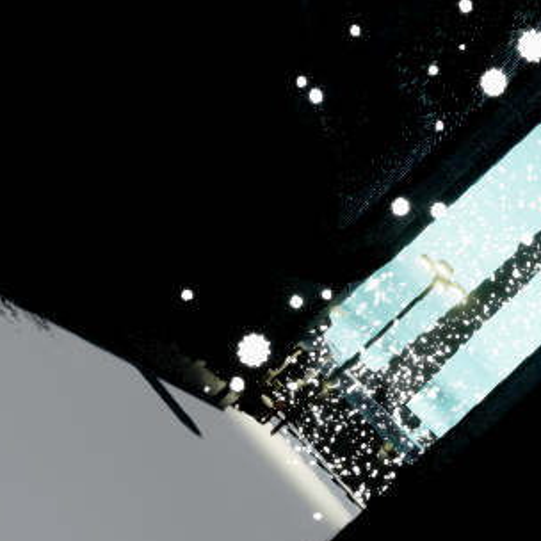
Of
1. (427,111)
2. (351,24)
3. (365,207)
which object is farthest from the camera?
(365,207)

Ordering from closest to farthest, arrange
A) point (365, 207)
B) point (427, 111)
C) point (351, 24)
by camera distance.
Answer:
point (351, 24), point (427, 111), point (365, 207)

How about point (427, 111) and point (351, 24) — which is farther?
point (427, 111)

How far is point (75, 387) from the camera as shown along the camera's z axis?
6.23 m

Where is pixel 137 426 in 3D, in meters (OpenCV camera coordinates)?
(-1.71, 2.03, 7.10)

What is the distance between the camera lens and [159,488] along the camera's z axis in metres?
5.82

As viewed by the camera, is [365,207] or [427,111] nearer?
[427,111]

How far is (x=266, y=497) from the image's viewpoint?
10674 mm

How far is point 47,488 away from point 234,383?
10.9 feet

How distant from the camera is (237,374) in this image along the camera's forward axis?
15.1 m

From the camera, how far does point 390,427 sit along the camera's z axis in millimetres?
57730

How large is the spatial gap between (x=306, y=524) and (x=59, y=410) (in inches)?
346

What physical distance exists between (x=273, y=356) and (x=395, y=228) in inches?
253

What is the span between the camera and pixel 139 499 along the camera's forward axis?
5074 millimetres

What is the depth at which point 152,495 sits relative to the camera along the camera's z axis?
17.8 feet

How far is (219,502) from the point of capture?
7.40 meters

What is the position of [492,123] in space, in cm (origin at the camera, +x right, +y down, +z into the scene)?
(394, -251, 1064)

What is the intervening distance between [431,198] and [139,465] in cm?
705

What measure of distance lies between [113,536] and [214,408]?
10.8 metres

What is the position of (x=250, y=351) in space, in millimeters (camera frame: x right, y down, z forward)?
(-89, 363, 2434)

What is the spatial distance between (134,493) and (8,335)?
2.11 metres

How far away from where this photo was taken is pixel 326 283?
10.5 metres
